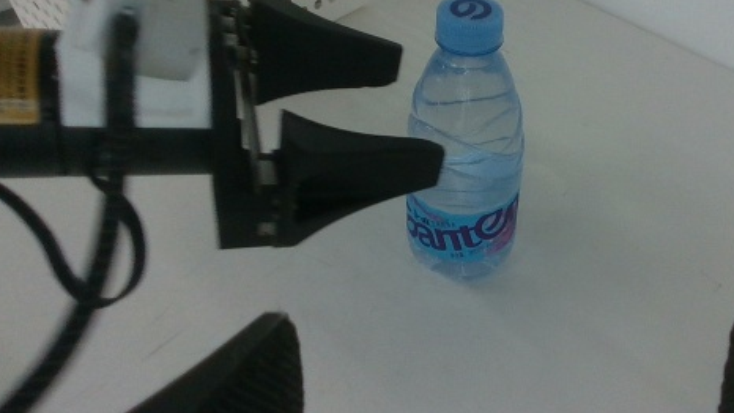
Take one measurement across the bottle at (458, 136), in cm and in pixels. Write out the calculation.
Actual span ≈ 5.6 cm
Edge pixels: (411, 136), (523, 138)
Apparent span = √((523 − 411)² + (138 − 136)²) = 112 px
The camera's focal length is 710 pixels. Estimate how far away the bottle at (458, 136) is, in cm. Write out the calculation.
Depth = focal length × actual span / apparent span = 710 × 5.6 / 112 = 35.5 cm
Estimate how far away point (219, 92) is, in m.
0.24
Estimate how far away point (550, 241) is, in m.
0.44
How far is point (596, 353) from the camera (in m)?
0.38
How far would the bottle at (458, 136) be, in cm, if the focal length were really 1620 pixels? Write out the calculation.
Depth = focal length × actual span / apparent span = 1620 × 5.6 / 112 = 81.0 cm
